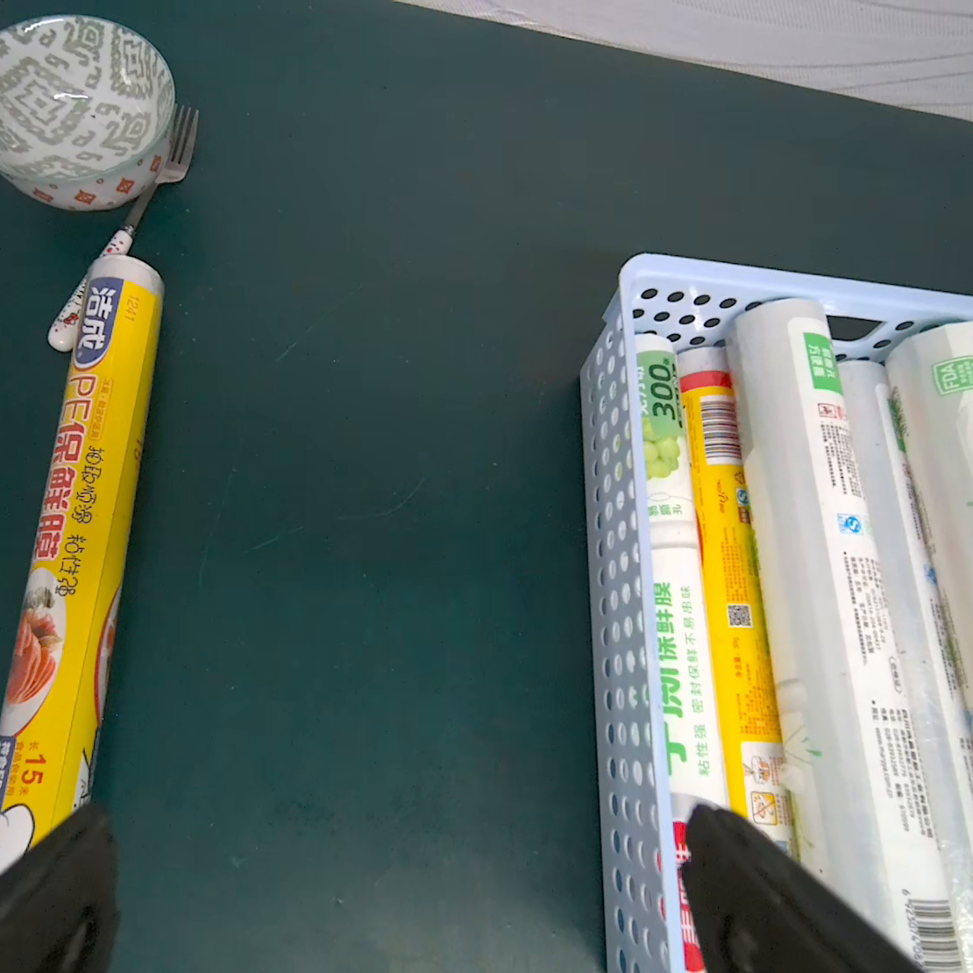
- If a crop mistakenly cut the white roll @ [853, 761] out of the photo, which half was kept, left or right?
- left
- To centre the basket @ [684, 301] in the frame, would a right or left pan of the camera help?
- right
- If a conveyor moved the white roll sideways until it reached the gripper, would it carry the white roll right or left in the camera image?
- left
